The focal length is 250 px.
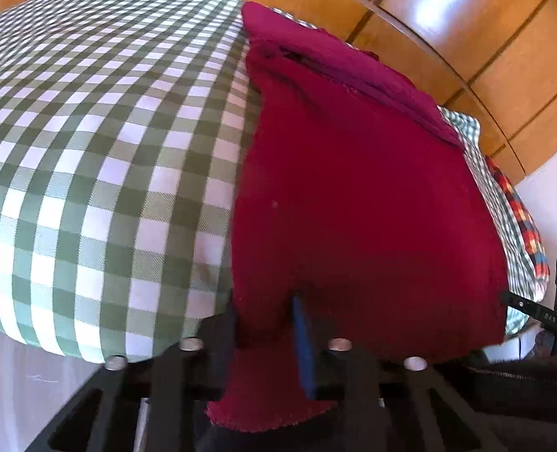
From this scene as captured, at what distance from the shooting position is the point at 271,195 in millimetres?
140

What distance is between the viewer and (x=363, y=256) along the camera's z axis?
154 mm

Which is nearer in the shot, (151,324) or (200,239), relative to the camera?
(151,324)

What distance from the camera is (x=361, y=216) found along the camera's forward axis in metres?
0.167

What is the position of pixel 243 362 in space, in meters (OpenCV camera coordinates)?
(-0.016, 0.065, 0.105)

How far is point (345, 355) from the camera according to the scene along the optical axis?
0.234ft

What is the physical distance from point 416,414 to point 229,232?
4.60 inches

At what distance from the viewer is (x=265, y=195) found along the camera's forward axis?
13.8cm

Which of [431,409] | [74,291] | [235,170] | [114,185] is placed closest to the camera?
[431,409]

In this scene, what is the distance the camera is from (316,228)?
0.146 m

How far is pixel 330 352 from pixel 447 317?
16.1 centimetres

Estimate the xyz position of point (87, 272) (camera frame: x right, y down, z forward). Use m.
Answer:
(-0.092, 0.022, 0.093)

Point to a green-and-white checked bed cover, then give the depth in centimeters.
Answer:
(82, 159), 11.0 centimeters

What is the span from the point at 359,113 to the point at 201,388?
0.247m

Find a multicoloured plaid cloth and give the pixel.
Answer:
(519, 217)

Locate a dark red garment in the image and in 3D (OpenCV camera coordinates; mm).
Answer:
[356,192], at (56, -24, 174)

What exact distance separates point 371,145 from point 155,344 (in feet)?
0.721

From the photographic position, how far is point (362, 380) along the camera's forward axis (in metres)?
0.059

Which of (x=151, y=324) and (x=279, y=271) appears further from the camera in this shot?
(x=279, y=271)

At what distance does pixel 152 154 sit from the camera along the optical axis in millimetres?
131
